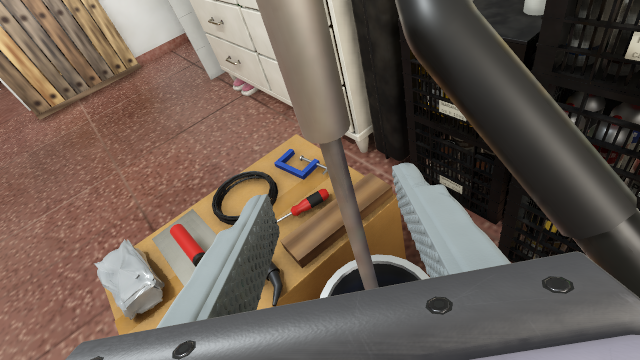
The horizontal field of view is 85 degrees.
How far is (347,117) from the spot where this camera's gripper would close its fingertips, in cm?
7.0

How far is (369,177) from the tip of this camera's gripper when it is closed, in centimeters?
62.9

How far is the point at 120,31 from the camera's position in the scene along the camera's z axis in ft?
8.72

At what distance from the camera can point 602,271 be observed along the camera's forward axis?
0.205ft

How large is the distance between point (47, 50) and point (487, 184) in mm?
2848

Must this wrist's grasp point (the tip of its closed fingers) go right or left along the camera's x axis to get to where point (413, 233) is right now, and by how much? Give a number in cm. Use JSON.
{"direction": "right", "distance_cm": 3.2}

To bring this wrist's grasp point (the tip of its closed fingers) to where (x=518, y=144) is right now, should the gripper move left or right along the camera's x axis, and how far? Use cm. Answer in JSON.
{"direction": "right", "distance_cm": 9.9}

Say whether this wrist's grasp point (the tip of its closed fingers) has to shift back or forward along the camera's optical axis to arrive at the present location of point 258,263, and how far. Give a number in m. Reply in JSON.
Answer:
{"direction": "back", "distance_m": 0.038}

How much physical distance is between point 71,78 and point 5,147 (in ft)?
2.07

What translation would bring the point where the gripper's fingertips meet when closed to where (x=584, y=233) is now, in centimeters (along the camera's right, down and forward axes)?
(13.4, 1.8, 0.2)

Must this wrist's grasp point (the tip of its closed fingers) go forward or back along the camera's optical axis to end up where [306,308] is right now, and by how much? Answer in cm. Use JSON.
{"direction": "back", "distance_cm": 11.3}

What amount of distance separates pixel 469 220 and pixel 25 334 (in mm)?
1629

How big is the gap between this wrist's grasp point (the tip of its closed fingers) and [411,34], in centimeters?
10.5

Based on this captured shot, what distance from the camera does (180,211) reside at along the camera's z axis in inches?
58.22

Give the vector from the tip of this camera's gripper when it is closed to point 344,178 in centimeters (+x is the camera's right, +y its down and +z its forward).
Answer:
(1.1, -1.2, 8.1)

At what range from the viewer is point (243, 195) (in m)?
0.91

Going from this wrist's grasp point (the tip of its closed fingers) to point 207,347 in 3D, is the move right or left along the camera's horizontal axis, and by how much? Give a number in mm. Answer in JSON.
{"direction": "left", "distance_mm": 29}

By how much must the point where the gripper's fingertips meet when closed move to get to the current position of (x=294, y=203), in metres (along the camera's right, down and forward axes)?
(-0.069, 0.046, 0.660)

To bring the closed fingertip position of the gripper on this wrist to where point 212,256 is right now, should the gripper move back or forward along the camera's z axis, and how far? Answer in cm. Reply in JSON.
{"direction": "back", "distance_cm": 5.6}

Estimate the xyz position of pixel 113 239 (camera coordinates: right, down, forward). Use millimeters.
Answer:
(-856, 247, 1457)
